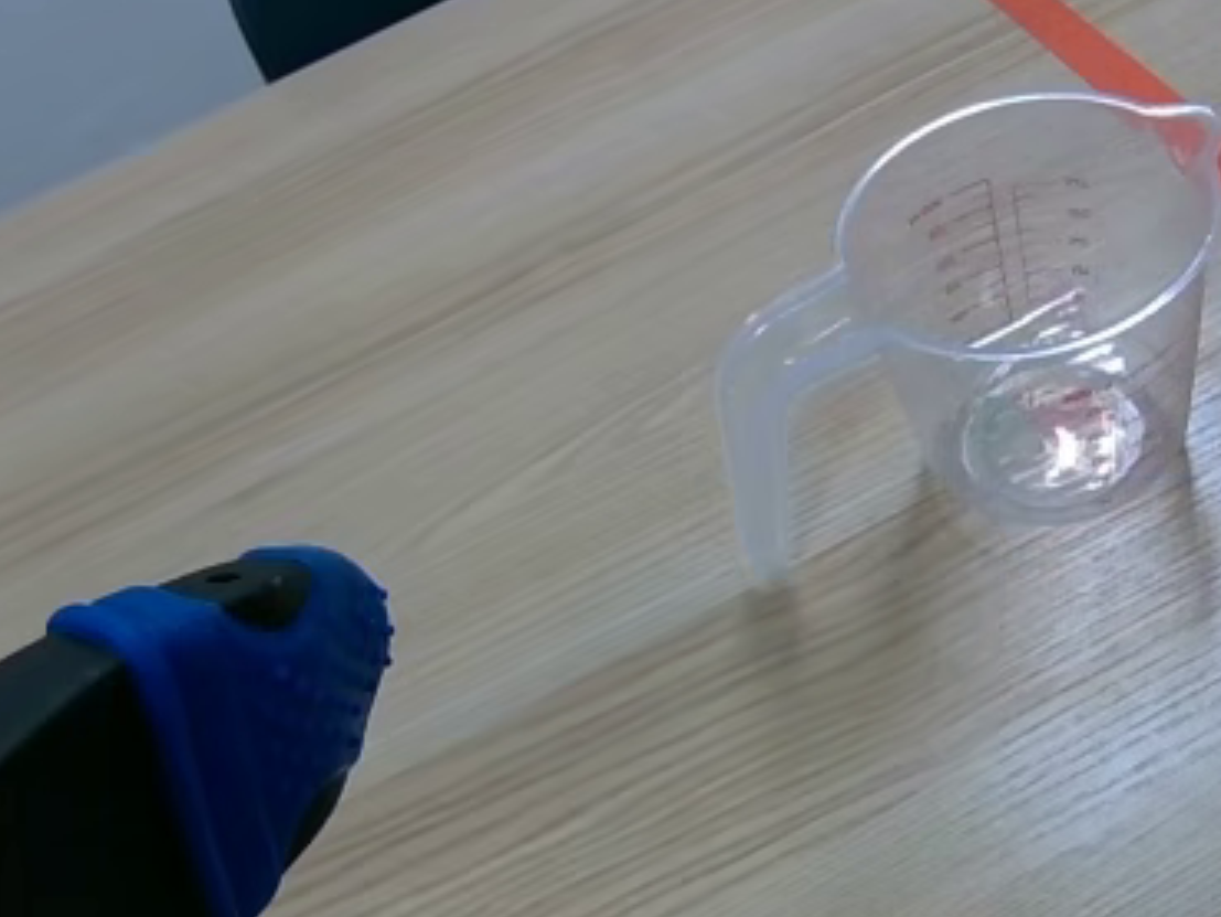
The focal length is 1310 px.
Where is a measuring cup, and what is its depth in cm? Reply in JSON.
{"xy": [1020, 269], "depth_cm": 37.2}
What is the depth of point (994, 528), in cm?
36.6
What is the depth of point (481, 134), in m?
0.54
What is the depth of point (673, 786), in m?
0.34
